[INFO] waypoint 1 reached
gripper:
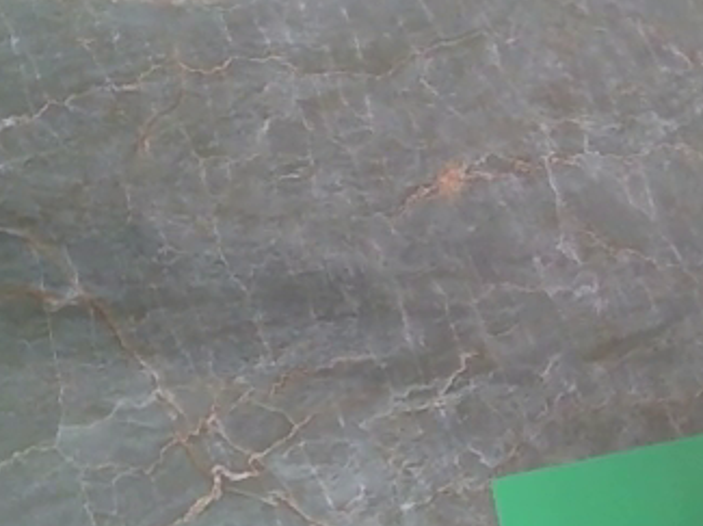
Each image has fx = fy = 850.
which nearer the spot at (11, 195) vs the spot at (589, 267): spot at (11, 195)
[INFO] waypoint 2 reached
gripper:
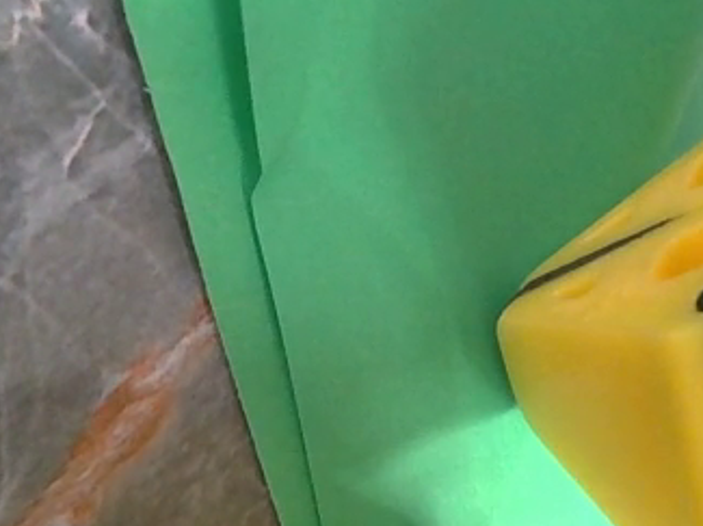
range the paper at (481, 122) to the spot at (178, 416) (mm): 43
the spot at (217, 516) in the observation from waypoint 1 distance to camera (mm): 247
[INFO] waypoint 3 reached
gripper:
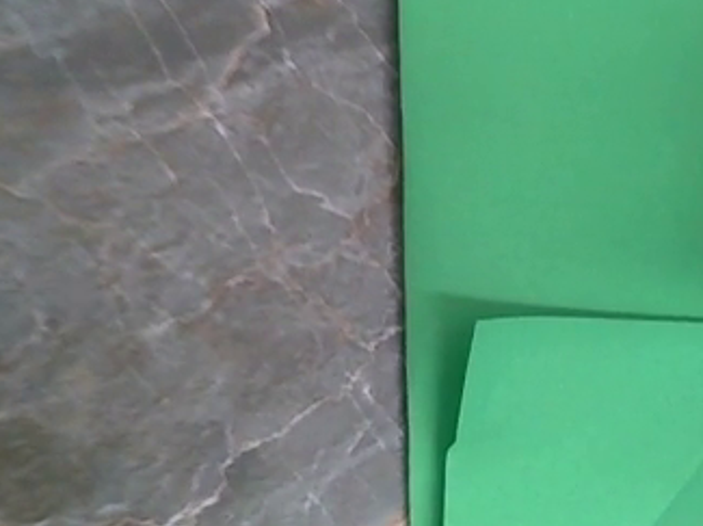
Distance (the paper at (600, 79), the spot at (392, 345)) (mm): 80
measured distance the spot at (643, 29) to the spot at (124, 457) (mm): 147
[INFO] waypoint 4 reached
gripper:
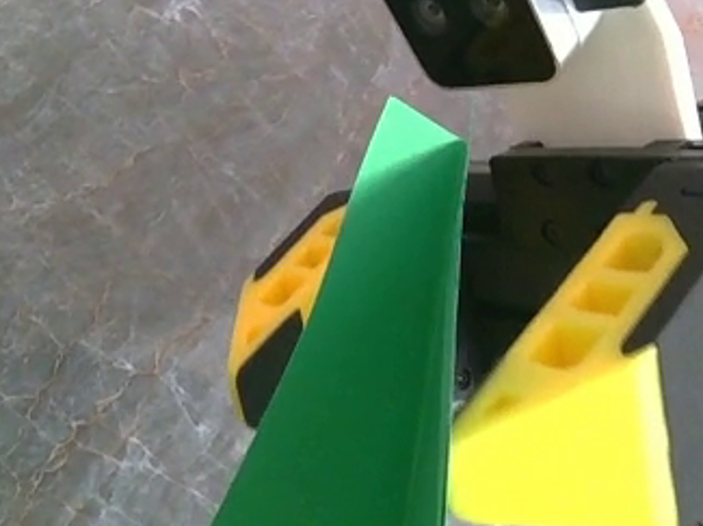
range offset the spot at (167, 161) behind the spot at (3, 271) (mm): 62
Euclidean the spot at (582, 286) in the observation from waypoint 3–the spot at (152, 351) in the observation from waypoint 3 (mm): 92
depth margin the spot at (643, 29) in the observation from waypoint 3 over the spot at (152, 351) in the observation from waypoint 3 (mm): 51
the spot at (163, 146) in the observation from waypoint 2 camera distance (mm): 75
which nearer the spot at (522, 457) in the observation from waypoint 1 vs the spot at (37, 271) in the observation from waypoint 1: spot at (37, 271) in the observation from waypoint 1
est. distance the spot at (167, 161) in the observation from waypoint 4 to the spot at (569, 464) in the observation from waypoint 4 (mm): 211
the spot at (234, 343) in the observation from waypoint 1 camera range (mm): 268
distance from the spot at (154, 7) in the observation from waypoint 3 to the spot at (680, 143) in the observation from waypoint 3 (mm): 123
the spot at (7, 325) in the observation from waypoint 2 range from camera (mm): 70
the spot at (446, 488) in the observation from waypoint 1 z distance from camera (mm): 292
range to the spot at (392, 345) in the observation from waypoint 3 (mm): 164
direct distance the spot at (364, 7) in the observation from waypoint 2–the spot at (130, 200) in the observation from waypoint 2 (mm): 29
